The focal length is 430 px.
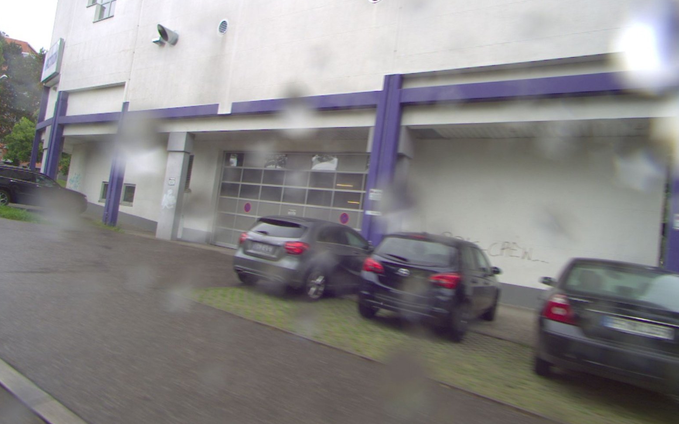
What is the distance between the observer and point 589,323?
4343 millimetres

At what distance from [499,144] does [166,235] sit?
13278mm

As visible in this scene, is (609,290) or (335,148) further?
(335,148)

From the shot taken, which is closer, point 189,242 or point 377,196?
point 377,196

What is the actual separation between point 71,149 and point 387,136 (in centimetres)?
2684

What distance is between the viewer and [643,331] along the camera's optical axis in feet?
13.4

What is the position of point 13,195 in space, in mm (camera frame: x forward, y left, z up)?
(17700, 13586, 689)

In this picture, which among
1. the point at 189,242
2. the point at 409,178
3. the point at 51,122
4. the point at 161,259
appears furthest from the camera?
the point at 51,122

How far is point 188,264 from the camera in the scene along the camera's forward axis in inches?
414

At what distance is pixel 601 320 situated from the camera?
4.33 meters

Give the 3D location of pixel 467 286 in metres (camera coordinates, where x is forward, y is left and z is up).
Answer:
(6.11, -1.81, -1.01)

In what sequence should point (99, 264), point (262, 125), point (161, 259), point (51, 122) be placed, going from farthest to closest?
point (51, 122), point (262, 125), point (161, 259), point (99, 264)

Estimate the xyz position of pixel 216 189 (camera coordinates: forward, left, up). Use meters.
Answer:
(19.32, 5.56, 0.97)

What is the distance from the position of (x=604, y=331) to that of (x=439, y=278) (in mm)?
2233

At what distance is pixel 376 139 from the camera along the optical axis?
40.7 ft

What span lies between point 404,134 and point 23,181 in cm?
1482

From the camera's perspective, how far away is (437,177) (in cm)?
1362

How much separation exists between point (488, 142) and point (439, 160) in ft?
5.01

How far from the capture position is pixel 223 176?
19.5 m

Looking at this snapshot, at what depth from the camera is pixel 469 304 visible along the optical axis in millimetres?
6492

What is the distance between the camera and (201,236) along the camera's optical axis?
1918 cm

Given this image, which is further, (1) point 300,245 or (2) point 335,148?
(2) point 335,148

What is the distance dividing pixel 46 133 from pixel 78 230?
15.3 m
